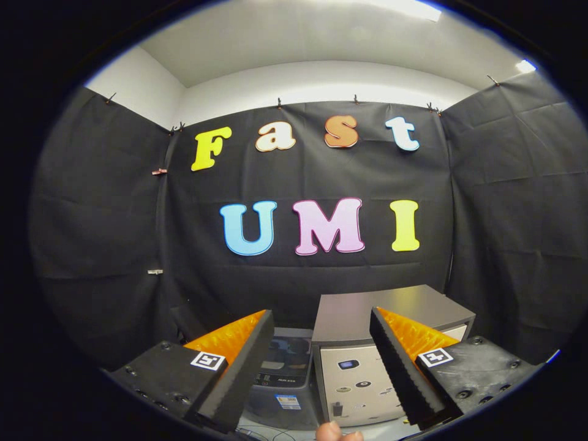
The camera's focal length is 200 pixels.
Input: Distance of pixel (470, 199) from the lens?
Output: Approximately 75.6 cm.
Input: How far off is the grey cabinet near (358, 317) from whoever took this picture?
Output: Approximately 42.7 cm.
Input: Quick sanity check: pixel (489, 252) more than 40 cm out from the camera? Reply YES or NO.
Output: YES.
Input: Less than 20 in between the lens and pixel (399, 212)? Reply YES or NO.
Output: NO.
